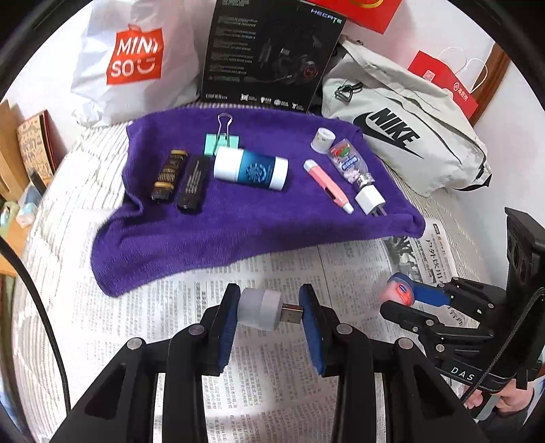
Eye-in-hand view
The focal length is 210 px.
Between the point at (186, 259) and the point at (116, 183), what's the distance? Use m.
0.147 meters.
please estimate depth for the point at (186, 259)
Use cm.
15.9 centimeters.
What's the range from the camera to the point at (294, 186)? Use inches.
9.6 inches.
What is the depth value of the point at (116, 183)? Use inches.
7.7 inches.
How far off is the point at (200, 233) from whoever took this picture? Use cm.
15.2 centimeters.
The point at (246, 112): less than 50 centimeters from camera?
Yep.
